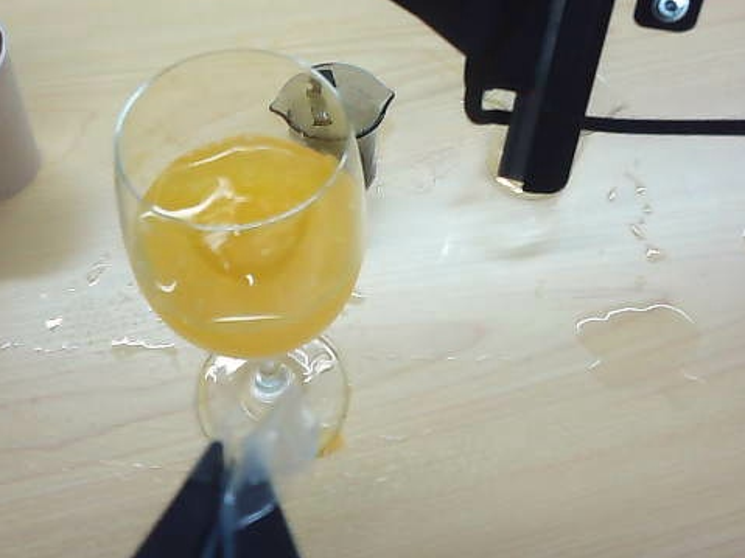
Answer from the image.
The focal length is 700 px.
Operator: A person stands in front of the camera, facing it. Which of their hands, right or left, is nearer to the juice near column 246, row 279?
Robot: Right.
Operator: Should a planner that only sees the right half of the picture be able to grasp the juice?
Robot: No.
